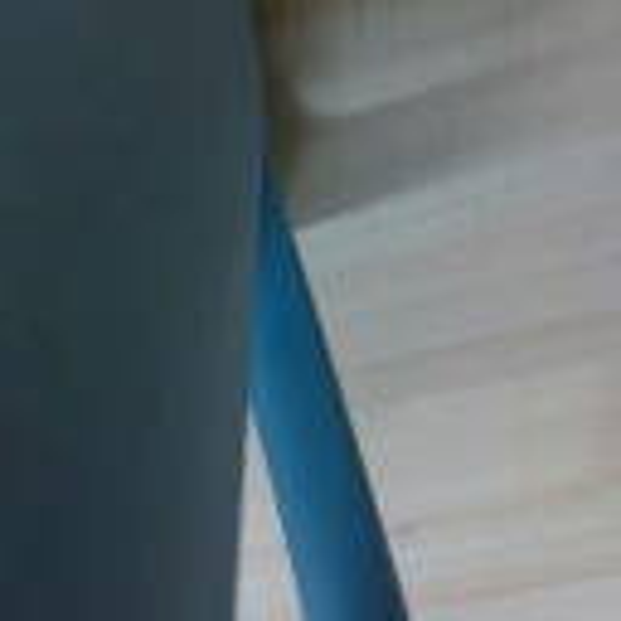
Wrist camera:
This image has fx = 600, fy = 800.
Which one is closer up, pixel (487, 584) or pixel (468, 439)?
It's pixel (468, 439).

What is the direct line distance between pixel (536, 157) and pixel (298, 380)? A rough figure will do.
Approximately 6 centimeters.

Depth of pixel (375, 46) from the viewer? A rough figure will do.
Close to 10 centimeters.

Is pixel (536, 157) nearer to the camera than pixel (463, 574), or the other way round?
Pixel (536, 157), I think.

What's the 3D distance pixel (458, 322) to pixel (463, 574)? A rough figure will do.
~8 centimeters

